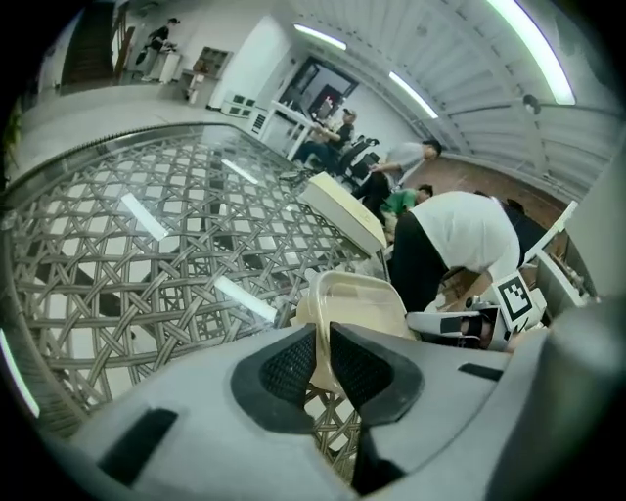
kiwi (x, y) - Kiwi not found
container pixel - (357, 298)
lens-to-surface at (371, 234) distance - 30.1 cm
